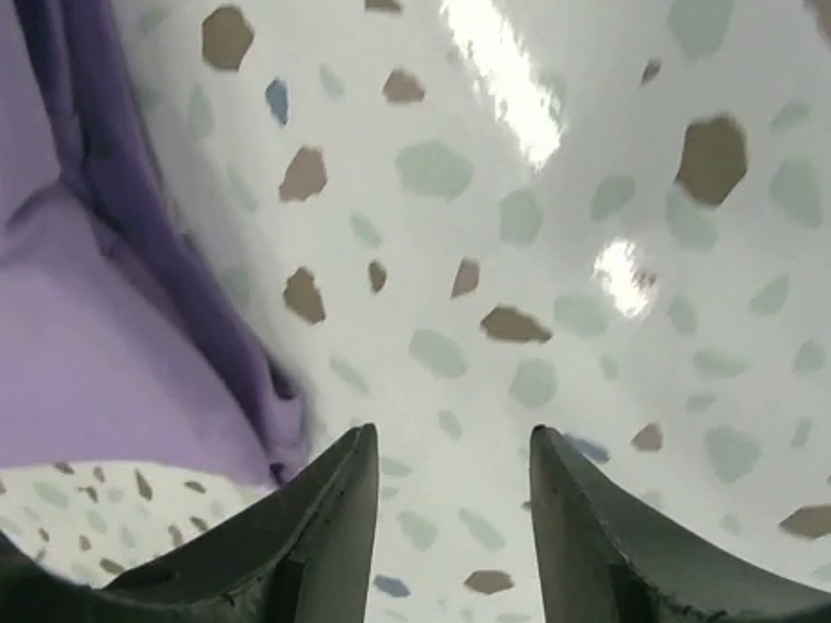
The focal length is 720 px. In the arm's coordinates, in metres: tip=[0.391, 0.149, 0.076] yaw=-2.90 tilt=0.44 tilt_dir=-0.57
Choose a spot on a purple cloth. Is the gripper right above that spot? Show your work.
Purple cloth: at (24, 284)
Where the gripper would land: (526, 299)
Error right in the picture ≈ -0.121 m
Error up in the picture ≈ 0.012 m
Picture right, in the arm's axes = (cos(yaw), sin(yaw)) = (cos(-2.90), sin(-2.90)) = (-0.971, -0.239)
Picture up, in the arm's axes = (-sin(yaw), cos(yaw)) = (0.239, -0.971)
Move = error right × picture right + error up × picture up = -0.121 × (-0.971, -0.239) + 0.012 × (0.239, -0.971) = (0.120, 0.017) m
New position = tip + move = (0.391, 0.149) + (0.120, 0.017) = (0.511, 0.166) m
Length of the move = √(0.120² + 0.017²) = 0.121 m
Lined up (within 0.02 m)? 0.121 ≥ 0.02, so no
